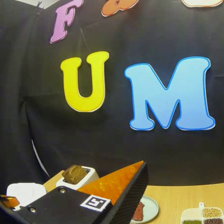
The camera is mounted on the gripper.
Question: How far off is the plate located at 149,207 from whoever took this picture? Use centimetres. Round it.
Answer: 54 centimetres

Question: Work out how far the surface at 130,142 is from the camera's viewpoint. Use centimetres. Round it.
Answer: 67 centimetres

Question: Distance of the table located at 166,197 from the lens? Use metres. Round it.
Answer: 0.57 metres

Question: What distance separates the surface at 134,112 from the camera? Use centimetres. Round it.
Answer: 63 centimetres

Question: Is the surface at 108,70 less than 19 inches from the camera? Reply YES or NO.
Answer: NO

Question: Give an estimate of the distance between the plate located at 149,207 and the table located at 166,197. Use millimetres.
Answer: 96 millimetres

